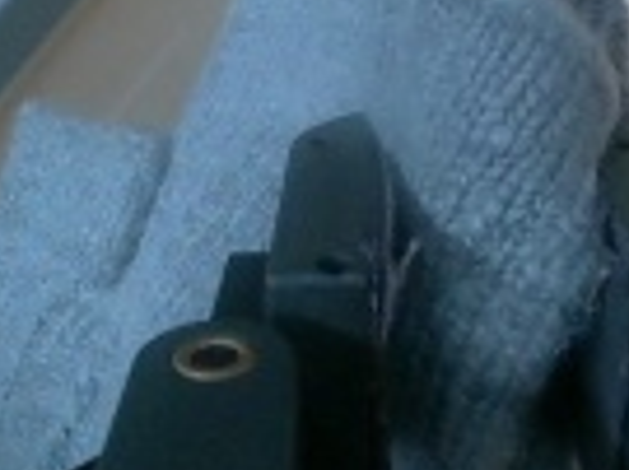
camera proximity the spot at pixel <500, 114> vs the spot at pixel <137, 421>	The spot at pixel <137, 421>.
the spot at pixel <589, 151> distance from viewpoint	9.2 cm.
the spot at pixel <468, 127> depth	9.2 cm.
